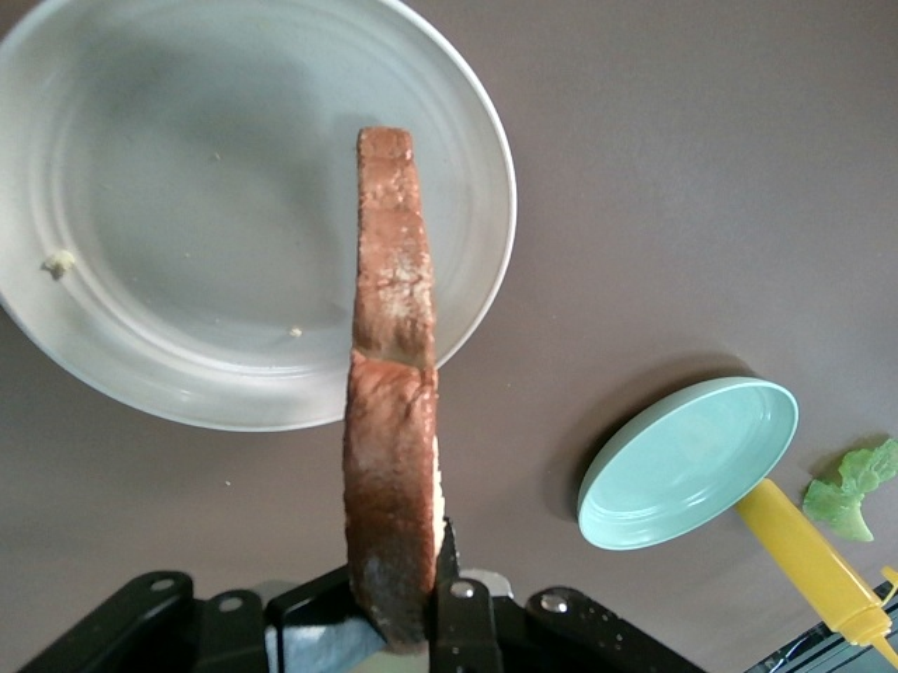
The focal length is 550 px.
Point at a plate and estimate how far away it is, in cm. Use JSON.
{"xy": [691, 456], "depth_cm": 46.5}
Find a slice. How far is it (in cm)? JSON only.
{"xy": [390, 473], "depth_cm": 10.1}
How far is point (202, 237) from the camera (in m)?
0.219
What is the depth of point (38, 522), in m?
0.292
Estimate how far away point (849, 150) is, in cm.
31.2
